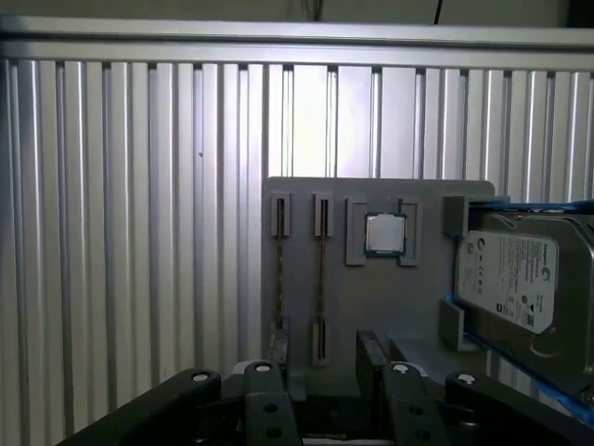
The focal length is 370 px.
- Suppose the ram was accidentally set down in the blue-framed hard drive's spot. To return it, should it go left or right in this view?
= left
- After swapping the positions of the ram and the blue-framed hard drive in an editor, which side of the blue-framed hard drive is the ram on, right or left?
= right
